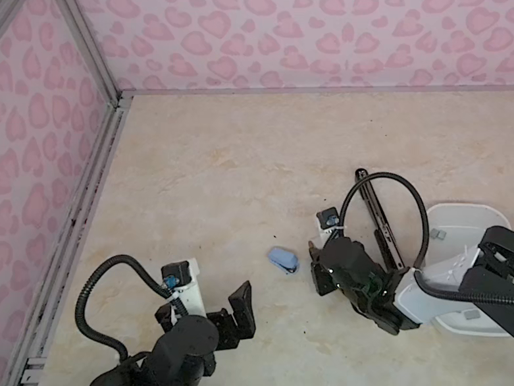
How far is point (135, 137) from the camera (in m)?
1.16
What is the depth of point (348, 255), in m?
0.73
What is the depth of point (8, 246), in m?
0.89
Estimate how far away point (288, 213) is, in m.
1.01
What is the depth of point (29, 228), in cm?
95.0
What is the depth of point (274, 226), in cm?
99.9
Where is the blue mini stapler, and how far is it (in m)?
(287, 261), 0.915 m
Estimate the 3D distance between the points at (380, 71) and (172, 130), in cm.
52.6
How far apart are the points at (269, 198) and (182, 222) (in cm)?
18.2
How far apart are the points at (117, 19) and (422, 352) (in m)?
0.93
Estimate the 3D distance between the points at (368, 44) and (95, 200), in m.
0.70
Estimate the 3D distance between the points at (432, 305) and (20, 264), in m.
0.76
